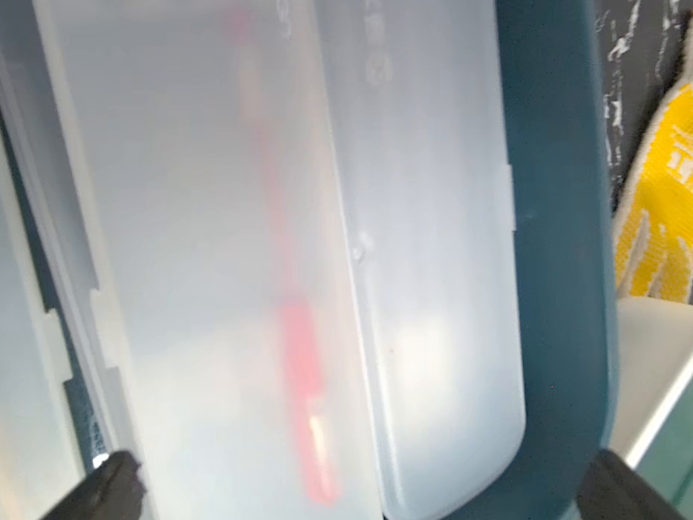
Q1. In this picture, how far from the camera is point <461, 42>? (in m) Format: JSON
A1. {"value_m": 0.161}

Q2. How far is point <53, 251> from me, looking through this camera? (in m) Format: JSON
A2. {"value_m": 0.132}

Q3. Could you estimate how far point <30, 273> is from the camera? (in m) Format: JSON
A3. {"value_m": 0.130}

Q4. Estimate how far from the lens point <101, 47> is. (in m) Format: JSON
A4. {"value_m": 0.114}

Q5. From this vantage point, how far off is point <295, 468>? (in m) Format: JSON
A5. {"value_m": 0.165}

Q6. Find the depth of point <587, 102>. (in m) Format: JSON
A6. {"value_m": 0.162}

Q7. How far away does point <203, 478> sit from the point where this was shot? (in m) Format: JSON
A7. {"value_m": 0.150}

